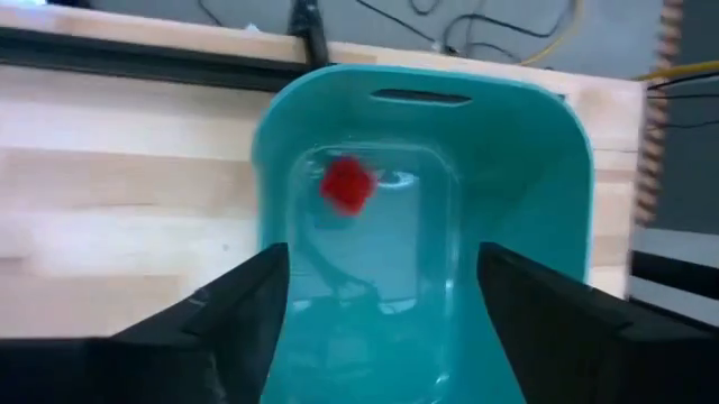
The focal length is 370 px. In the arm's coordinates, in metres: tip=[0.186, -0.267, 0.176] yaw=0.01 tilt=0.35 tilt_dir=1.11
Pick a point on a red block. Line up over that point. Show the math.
Red block: pixel (345, 184)
Where the gripper would land: (333, 211)
Error right in the picture ≈ 0.006 m
Error up in the picture ≈ 0.022 m
Picture right, in the arm's axes = (cos(yaw), sin(yaw)) = (cos(0.01), sin(0.01)) = (1.000, 0.010)
Picture up, in the arm's axes = (-sin(yaw), cos(yaw)) = (-0.010, 1.000)
Move = error right × picture right + error up × picture up = 0.006 × (1.000, 0.010) + 0.022 × (-0.010, 1.000) = (0.006, 0.022) m
Goal = tip + move = (0.186, -0.267) + (0.006, 0.022) = (0.192, -0.245) m
Distance to move = √(0.006² + 0.022²) = 0.023 m
Already lined up (within 0.02 m)? 0.023 ≥ 0.02, so no
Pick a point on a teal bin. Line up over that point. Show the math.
Teal bin: pixel (539, 168)
Where the gripper would land: (333, 211)
Error right in the picture ≈ 0.125 m
Error up in the picture ≈ 0.033 m
Picture right, in the arm's axes = (cos(yaw), sin(yaw)) = (cos(0.01), sin(0.01)) = (1.000, 0.010)
Picture up, in the arm's axes = (-sin(yaw), cos(yaw)) = (-0.010, 1.000)
Move = error right × picture right + error up × picture up = 0.125 × (1.000, 0.010) + 0.033 × (-0.010, 1.000) = (0.125, 0.034) m
Goal = tip + move = (0.186, -0.267) + (0.125, 0.034) = (0.311, -0.233) m
Distance to move = √(0.125² + 0.034²) = 0.130 m
Already lined up (within 0.02 m)? 0.130 ≥ 0.02, so no
